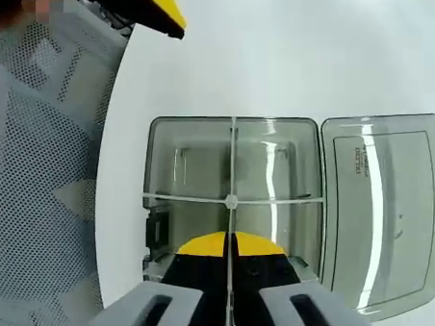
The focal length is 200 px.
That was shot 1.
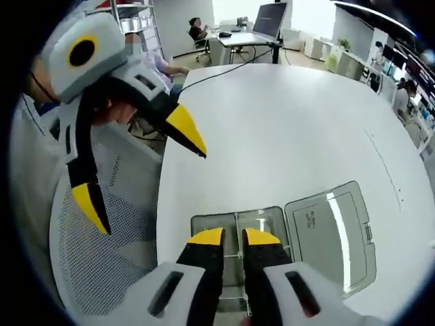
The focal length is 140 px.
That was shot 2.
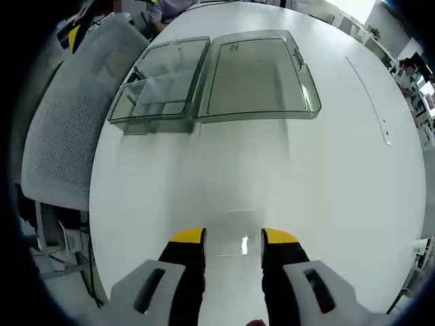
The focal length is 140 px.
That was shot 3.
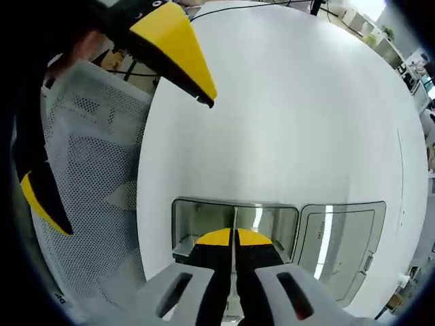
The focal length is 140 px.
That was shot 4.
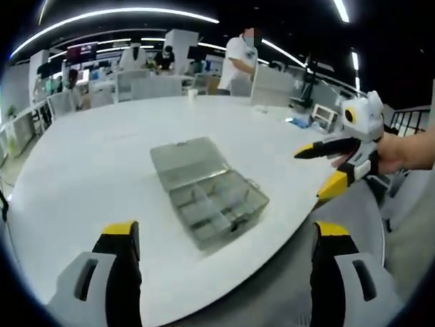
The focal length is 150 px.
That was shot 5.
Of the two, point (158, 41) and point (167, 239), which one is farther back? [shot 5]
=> point (158, 41)
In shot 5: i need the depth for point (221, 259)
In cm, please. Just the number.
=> 22.0
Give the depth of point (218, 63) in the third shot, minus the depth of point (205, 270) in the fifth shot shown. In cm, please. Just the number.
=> -4.6
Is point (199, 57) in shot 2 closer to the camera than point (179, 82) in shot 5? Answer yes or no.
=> no
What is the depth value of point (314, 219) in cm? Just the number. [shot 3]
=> 14.4
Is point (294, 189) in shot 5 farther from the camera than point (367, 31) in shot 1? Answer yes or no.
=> yes
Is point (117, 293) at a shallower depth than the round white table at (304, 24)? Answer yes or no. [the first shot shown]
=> yes
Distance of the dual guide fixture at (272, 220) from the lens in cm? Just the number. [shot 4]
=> 15.7
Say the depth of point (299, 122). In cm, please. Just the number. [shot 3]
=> 17.2
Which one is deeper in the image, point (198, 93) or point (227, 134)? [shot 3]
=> point (227, 134)
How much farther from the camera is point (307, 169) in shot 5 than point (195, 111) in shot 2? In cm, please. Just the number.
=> 13.8
